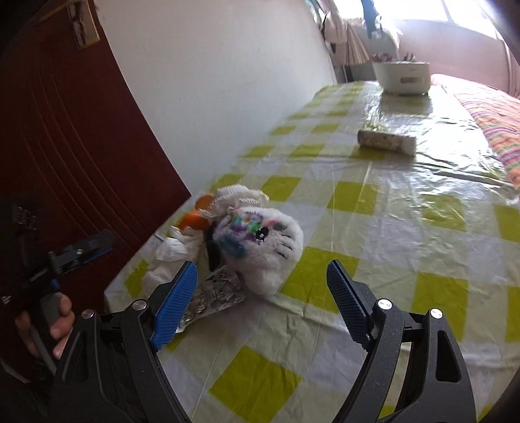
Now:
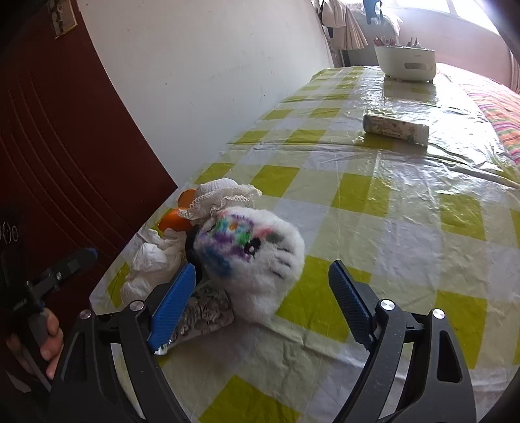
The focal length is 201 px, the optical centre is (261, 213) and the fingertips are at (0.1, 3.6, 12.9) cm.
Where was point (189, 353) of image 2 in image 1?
[204, 329]
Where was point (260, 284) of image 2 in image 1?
[268, 261]
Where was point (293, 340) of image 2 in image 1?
[295, 312]
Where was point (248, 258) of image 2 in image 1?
[259, 242]
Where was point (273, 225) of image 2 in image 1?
[278, 217]
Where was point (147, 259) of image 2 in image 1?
[169, 250]
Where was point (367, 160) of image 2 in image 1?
[359, 169]
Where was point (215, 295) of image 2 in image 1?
[229, 280]
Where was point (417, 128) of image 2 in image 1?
[404, 139]
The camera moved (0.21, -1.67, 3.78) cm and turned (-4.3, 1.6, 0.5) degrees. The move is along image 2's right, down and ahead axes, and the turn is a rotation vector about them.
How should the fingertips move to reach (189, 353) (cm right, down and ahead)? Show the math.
Same point in image 1: (204, 329)
Lens distortion: too large to triangulate
Estimated depth: about 12.4 cm
Right of the camera: about -5.8 cm
Down from the camera: about 11.3 cm
Offset = (right, down, depth) - fingertips = (-5.8, 11.3, 12.4) - (0.1, 3.6, 12.9) = (-5.9, 7.7, -0.5) cm
Between the fingers? no
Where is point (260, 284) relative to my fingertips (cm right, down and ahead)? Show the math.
Same point in image 1: (268, 261)
Lens distortion: small
Without the rotation = (268, 261) rotated by (4.3, -1.6, -0.5) degrees = (263, 245)
Disparity in y = 245 - 284 = -39 px
Pixels from centre = 245 - 213 = 32 px
Depth = (focal length * move down - pixels from centre * move ahead) / disparity = (201 * (-1.67) - 32 * 3.78) / (-39) = (-335.67 - 120.96) / (-39) = -456.63 / (-39) = 11.7 cm
Right of the camera: about -0.1 cm
Down from the camera: about 4.3 cm
Offset = (right, down, depth) - fingertips = (-0.1, 4.3, 11.7) - (0.1, 3.6, 12.9) = (-0.2, 0.7, -1.2) cm
Between the fingers? yes
